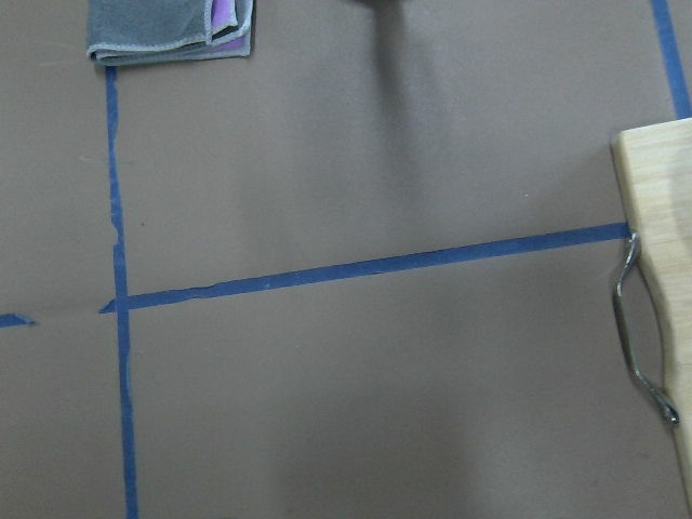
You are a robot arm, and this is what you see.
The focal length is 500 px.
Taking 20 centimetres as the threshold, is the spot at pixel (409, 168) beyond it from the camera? yes
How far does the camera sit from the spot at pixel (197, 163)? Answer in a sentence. The camera sees the spot at pixel (197, 163) at a depth of 37.6 centimetres.
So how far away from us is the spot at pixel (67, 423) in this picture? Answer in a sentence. The estimated depth of the spot at pixel (67, 423) from the camera is 37.0 centimetres.
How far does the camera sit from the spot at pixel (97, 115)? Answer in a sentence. From the viewpoint of this photo, the spot at pixel (97, 115) is 39.5 centimetres away.
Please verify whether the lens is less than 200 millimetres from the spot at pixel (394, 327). no
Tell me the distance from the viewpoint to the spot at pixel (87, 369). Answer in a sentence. Relative to the camera, the spot at pixel (87, 369) sits at a depth of 37.2 centimetres.
